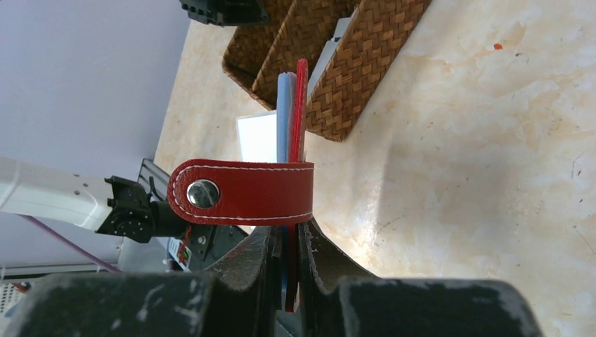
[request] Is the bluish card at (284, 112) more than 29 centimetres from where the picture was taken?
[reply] nope
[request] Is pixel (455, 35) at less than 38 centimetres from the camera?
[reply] yep
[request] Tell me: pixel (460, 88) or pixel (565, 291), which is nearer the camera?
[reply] The closer one is pixel (565, 291).
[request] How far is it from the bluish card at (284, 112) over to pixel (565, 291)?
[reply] That's roughly 22.2 centimetres.
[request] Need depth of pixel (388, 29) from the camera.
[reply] Maybe 28.5 centimetres.
